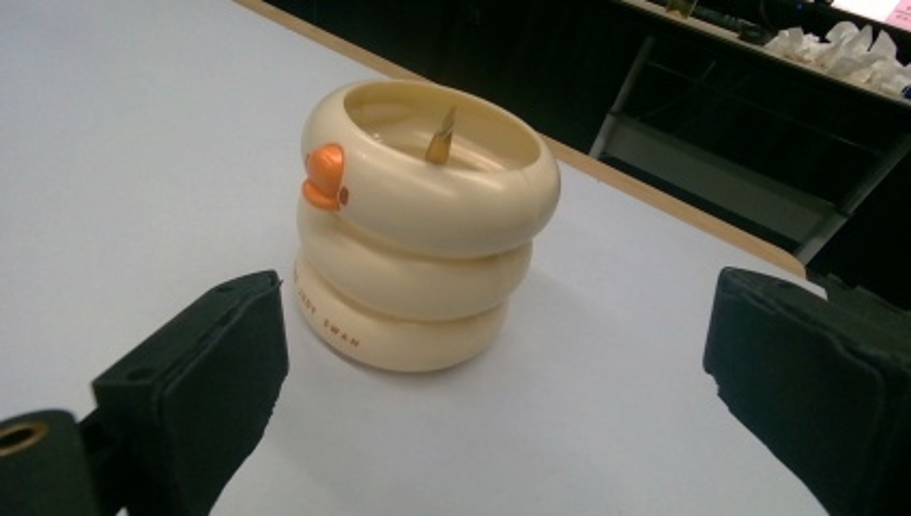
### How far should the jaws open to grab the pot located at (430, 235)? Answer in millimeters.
93 mm.

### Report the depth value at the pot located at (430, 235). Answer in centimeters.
15.6 cm.

